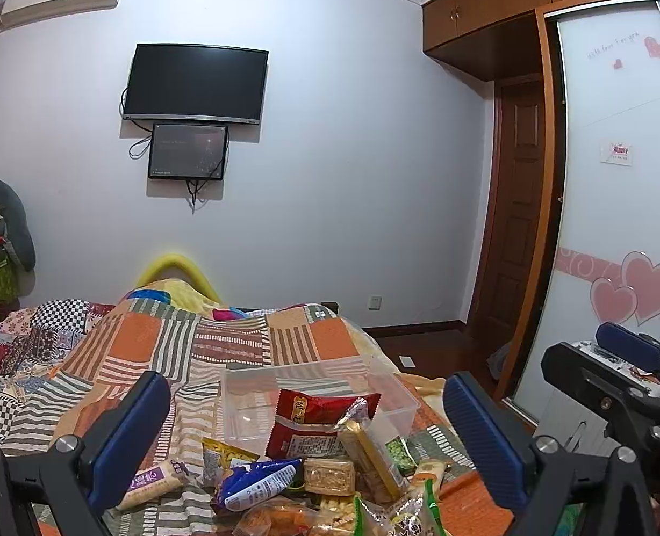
(1) Which is more close to camera, the wooden door at pixel (518, 212) or the red bag at pixel (316, 425)?
Solution: The red bag
(2) Which is more close to camera, the striped bedspread at pixel (222, 347) or point (192, 100)?
Solution: The striped bedspread at pixel (222, 347)
(3) Which is more close to camera, the green-edged biscuit pack at pixel (397, 524) or point (527, 366)?
Solution: The green-edged biscuit pack at pixel (397, 524)
(4) Which is more close to camera, point (345, 167) or the blue packet at pixel (257, 484)?
Solution: The blue packet at pixel (257, 484)
(5) Which is more close to camera, point (425, 233) or the long cracker sleeve at pixel (370, 457)?
Solution: The long cracker sleeve at pixel (370, 457)
